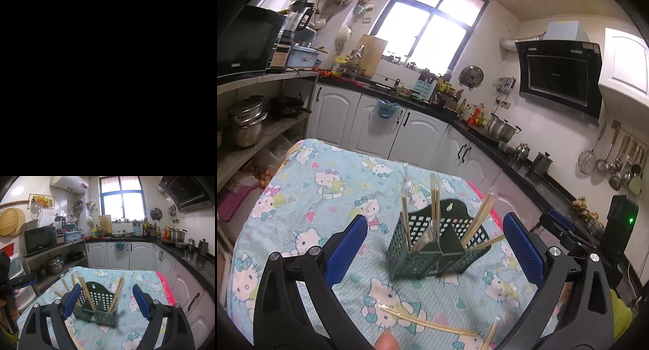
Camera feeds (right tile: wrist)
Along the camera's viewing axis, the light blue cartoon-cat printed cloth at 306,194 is 31.5 cm out.
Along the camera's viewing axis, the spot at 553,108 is 105.8 cm out.
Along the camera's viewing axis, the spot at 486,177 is 91.6 cm out.
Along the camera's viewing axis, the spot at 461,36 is 156.4 cm out.
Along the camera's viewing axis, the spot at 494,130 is 122.7 cm out.
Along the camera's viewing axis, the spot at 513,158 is 110.3 cm out.
